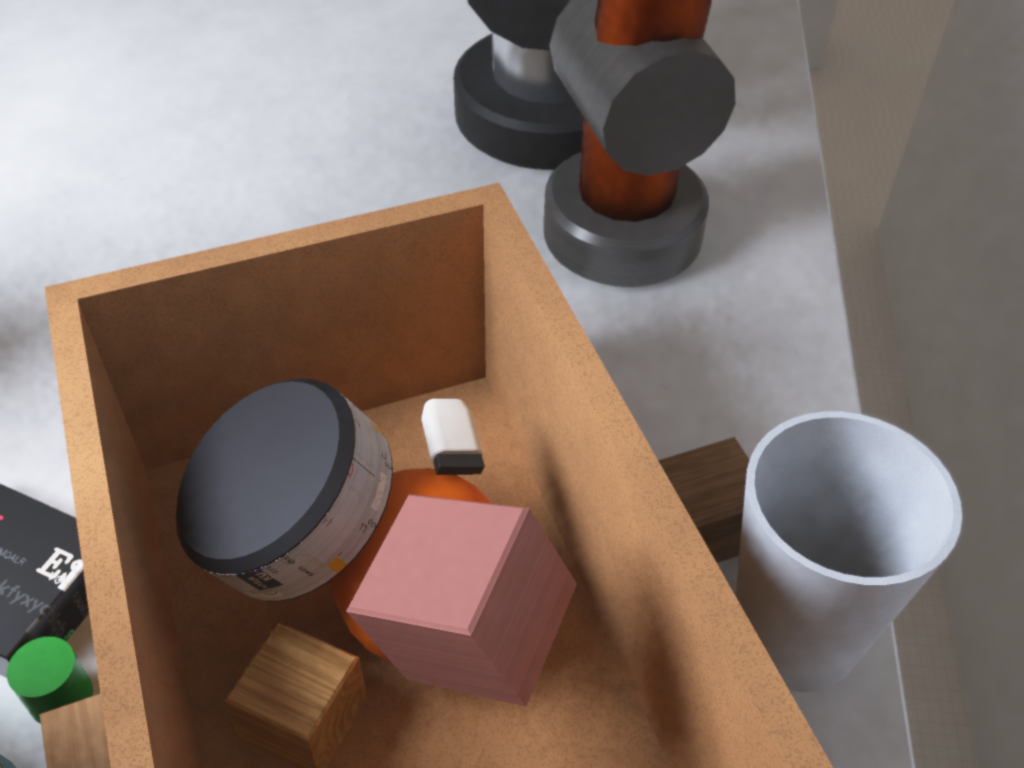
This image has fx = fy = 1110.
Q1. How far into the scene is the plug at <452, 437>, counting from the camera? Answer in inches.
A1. 18.0 inches

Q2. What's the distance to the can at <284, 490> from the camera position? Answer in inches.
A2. 16.3 inches

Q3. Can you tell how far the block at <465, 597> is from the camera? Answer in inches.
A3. 13.9 inches

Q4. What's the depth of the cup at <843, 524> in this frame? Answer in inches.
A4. 18.6 inches

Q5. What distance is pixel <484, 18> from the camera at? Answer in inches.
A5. 25.1 inches

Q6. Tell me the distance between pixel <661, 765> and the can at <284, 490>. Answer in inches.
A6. 7.4 inches

